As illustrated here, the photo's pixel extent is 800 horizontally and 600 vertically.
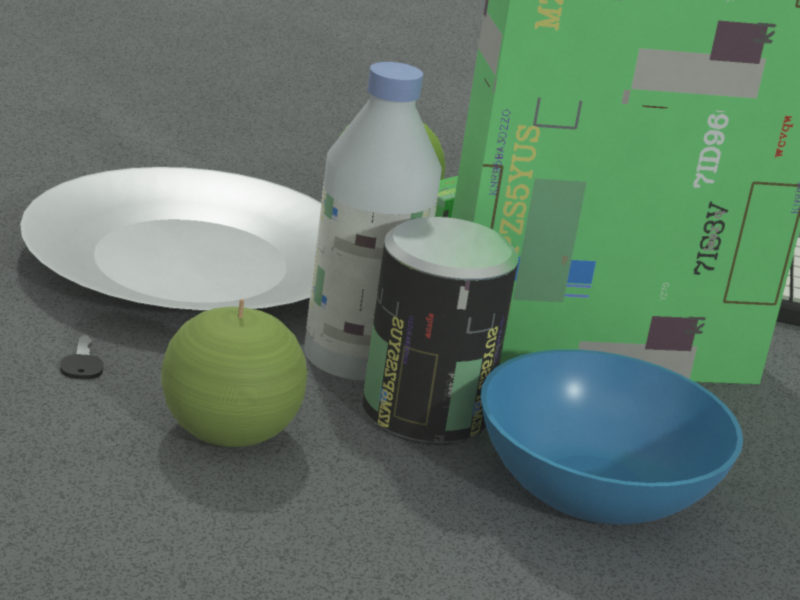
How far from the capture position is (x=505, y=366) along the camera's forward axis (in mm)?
896

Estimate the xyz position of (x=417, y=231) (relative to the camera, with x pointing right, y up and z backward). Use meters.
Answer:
(0.010, 0.038, -0.893)

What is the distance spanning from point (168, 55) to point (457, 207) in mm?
547

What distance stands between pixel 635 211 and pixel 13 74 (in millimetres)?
622

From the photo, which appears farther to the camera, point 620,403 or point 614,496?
point 620,403

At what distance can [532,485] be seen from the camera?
83.4 centimetres

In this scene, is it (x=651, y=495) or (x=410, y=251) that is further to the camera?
(x=410, y=251)

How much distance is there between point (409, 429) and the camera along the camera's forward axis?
35.35 inches

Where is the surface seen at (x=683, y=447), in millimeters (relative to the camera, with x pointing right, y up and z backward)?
(157, -82, -900)

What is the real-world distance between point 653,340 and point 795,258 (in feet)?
0.739

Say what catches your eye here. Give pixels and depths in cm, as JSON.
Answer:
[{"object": "can", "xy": [437, 328], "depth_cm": 86.9}, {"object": "bottle", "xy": [361, 213], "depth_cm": 91.5}]

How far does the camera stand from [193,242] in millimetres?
1093

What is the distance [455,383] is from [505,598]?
0.463 ft

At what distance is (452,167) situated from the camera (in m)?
1.290

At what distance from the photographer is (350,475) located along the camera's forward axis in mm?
867

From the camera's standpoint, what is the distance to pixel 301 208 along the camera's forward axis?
3.709 ft

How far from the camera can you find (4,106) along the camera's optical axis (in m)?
1.282

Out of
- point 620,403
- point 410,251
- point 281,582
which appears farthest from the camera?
point 620,403
